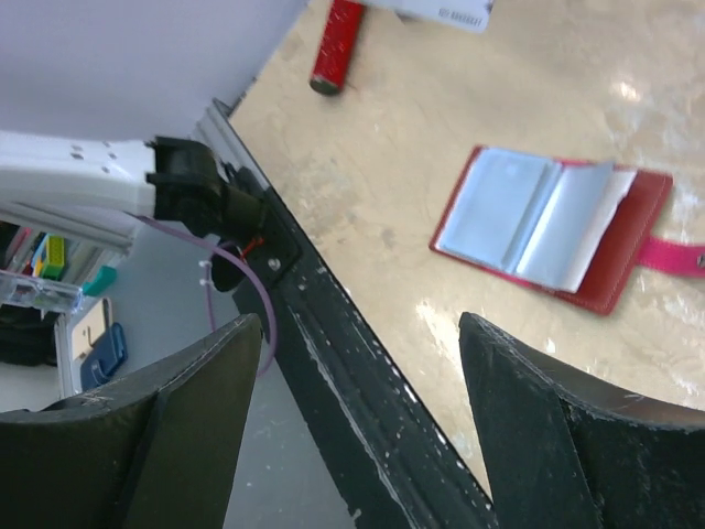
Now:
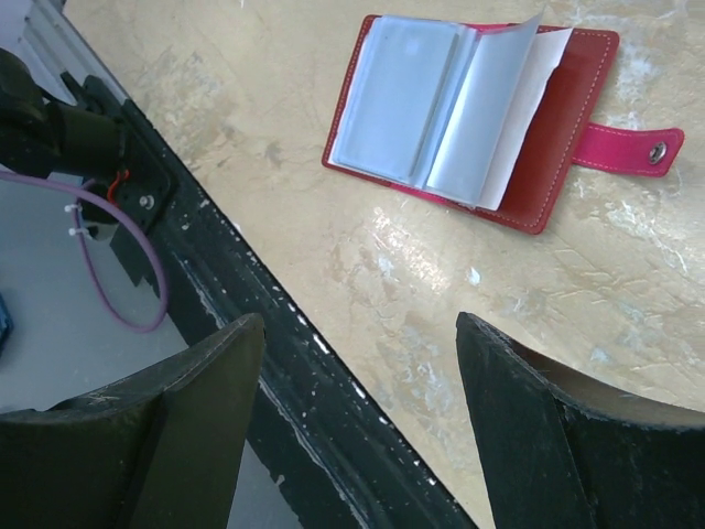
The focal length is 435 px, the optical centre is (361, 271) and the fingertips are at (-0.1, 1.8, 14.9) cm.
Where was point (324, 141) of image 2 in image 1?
[432, 232]
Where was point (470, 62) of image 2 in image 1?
[556, 185]
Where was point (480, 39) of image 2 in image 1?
[565, 170]
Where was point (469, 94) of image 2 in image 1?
[555, 207]
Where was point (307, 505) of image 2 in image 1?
out of view
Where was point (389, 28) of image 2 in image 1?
[494, 156]
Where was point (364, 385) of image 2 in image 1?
[445, 432]
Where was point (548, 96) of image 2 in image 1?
[618, 214]
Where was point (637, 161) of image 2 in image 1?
[688, 266]
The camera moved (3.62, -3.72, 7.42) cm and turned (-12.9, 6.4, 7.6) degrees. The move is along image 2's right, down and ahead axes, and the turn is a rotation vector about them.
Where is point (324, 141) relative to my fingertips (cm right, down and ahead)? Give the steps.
In image 1: (432, 232)
Lens distortion: small
Corrected for the turn = (432, 232) rotated by (12.9, -6.4, -7.6) degrees = (372, 124)
Shift in x = 372 − 324 = 48 px
Pixels from centre = 372 − 361 = 11 px
Depth = (focal length × move right − pixels from centre × move ahead) / shift = (435 × 3.62 − 11 × 7.42) / 48 = (1574.7 − 81.62) / 48 = 1493.08 / 48 = 31.1 cm
Right of the camera = (x − centre x) × depth / focal length = (324 − 361) × 31.1 / 435 = -2.6 cm
Down from the camera = (y − centre y) × depth / focal length = (141 − 271) × 31.1 / 435 = -9.3 cm
Offset = (right, down, depth) − fingertips = (-2.6, -9.3, 31.1) − (-0.1, 1.8, 14.9) = (-2.5, -11.1, 16.2) cm
Would the fingertips close on that exact spot? no
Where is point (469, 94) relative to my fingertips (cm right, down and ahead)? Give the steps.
In image 1: (555, 207)
Lens distortion: small
Corrected for the turn = (555, 207) rotated by (12.9, -6.4, -7.6) degrees = (493, 84)
Shift in x = 493 − 469 = 24 px
Pixels from centre = 493 − 361 = 132 px
Depth = (focal length × move right − pixels from centre × move ahead) / shift = (435 × 3.62 − 132 × 7.42) / 24 = (1574.7 − 979.44) / 24 = 595.26 / 24 = 24.8 cm
Right of the camera = (x − centre x) × depth / focal length = (469 − 361) × 24.8 / 435 = 6.2 cm
Down from the camera = (y − centre y) × depth / focal length = (94 − 271) × 24.8 / 435 = -10.1 cm
Offset = (right, down, depth) − fingertips = (6.2, -10.1, 24.8) − (-0.1, 1.8, 14.9) = (6.3, -11.9, 9.9) cm
Would the fingertips close on that exact spot? no
